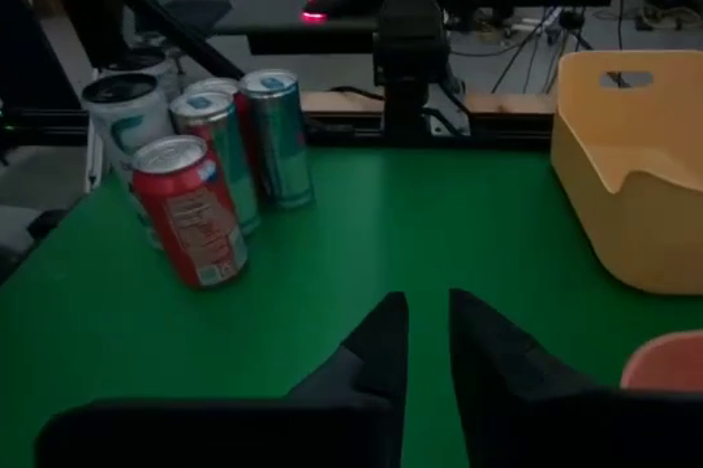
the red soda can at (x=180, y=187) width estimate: 6.0cm.
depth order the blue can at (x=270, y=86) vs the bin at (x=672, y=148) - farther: The bin.
